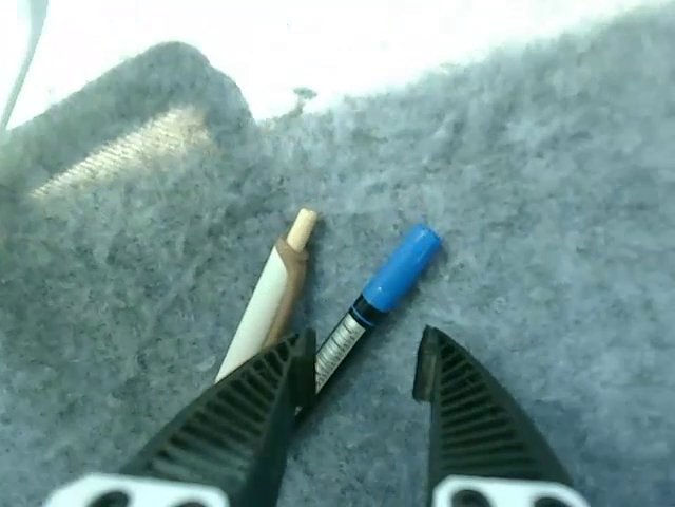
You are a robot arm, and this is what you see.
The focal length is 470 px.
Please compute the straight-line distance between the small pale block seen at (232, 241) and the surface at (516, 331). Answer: not in view
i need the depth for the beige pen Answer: approx. 14.1 cm
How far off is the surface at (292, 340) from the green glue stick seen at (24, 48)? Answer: not visible
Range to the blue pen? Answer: approx. 13.1 cm
